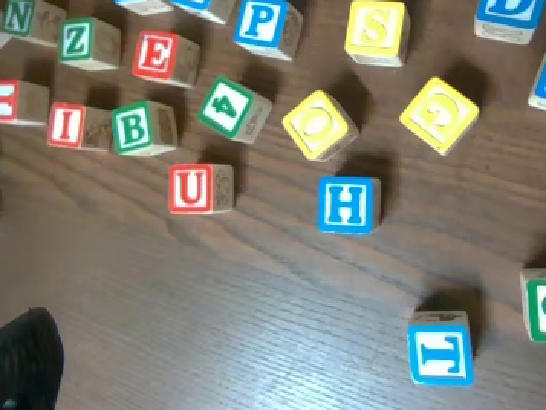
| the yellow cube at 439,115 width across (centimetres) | 3.1 |
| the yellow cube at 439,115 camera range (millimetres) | 259 |
